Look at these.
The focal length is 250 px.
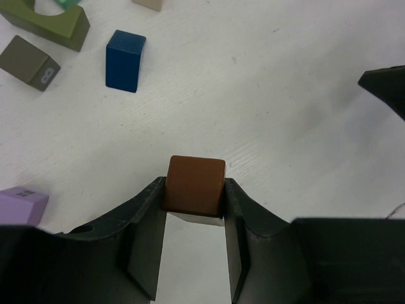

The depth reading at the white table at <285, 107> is 28.3 cm.
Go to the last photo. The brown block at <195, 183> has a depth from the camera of 13.4 cm.
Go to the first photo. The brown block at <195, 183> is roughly 3.2 cm across.
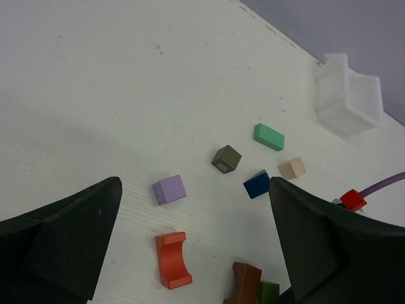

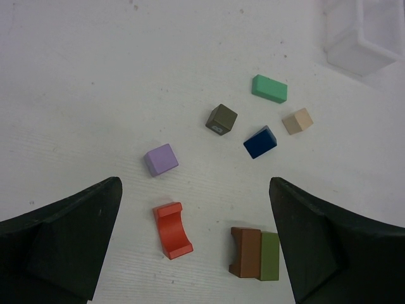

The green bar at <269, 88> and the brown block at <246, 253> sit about 24.8 cm from each other.
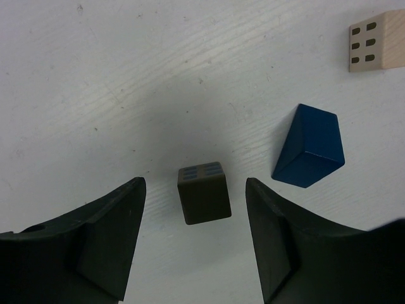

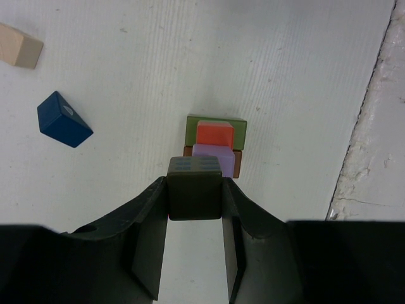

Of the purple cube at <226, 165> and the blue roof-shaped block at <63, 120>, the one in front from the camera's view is the purple cube.
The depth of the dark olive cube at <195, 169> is 14.2 cm.
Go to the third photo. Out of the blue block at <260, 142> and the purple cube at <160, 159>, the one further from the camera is the blue block.
